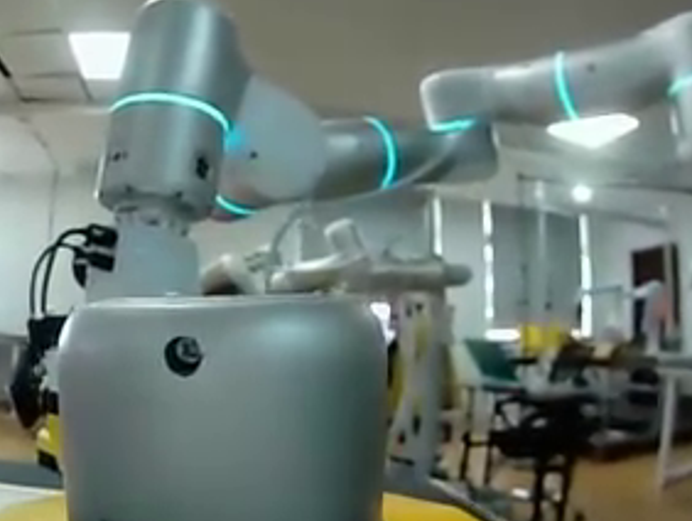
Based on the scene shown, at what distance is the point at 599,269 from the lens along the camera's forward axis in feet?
16.021

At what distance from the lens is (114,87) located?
3.374 meters

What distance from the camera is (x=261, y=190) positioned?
0.460 m

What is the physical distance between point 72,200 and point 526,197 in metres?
4.355

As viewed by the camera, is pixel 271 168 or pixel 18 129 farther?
pixel 18 129

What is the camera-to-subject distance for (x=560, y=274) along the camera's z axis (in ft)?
15.711

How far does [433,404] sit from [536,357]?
8.106ft

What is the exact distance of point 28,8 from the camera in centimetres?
223.1

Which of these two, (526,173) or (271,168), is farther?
(526,173)

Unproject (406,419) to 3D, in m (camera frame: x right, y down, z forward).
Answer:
(0.287, 0.702, 2.260)

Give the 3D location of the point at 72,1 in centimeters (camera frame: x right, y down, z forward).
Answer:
(-139.6, -143.2, 226.6)

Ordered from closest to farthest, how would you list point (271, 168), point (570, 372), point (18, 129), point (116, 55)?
point (271, 168) < point (570, 372) < point (116, 55) < point (18, 129)

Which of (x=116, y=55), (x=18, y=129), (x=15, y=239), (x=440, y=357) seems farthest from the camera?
(x=15, y=239)

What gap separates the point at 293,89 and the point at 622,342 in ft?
10.471

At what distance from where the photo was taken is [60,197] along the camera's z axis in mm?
4381

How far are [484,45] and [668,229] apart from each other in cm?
333.9

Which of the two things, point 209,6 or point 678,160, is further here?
point 678,160

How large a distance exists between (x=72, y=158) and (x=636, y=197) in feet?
18.613

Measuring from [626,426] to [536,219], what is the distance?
2.077 meters

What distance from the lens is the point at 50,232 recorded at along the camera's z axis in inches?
169.79

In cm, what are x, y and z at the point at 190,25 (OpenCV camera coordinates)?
(-11.9, -19.3, 37.9)

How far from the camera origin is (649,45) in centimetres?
51.2

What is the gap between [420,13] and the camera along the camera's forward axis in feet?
8.717
